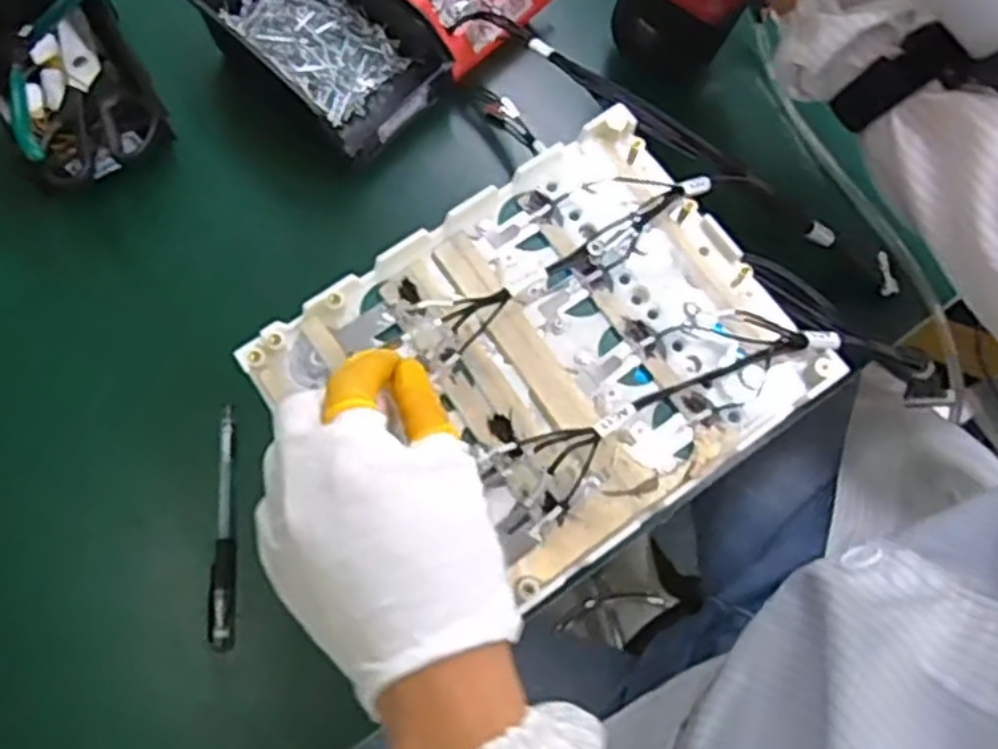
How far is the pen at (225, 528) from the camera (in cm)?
52.2
